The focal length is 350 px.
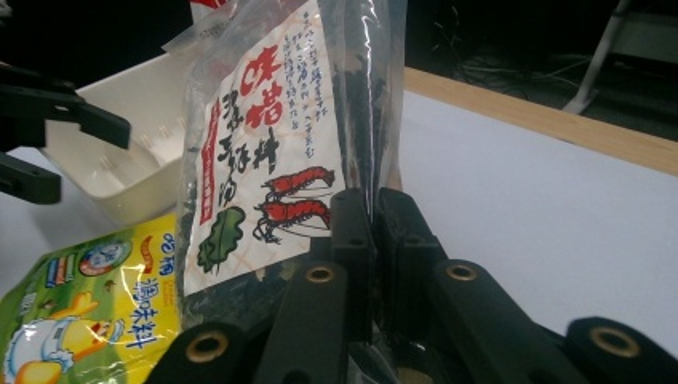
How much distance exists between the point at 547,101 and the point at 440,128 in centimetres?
143.7

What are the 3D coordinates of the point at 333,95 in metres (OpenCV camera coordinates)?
(-0.002, -0.043, 0.156)

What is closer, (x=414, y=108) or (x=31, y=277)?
(x=31, y=277)

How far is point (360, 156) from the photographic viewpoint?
129 mm

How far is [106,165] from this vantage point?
40.1cm

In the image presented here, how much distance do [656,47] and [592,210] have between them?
1487 mm

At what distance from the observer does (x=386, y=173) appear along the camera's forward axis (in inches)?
5.03

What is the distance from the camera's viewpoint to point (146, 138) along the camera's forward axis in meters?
0.424

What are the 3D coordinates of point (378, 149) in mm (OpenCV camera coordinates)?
(15, -16, 129)

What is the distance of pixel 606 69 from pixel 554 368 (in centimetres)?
205.5

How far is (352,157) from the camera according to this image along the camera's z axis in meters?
0.131

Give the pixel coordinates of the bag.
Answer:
(272, 144)

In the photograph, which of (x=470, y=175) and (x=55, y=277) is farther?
(x=470, y=175)

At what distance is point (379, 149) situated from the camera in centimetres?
12.9

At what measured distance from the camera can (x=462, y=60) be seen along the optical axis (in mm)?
1850

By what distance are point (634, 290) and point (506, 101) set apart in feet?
0.959

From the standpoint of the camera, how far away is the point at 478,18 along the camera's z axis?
1821 mm

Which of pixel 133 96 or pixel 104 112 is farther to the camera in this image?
pixel 133 96
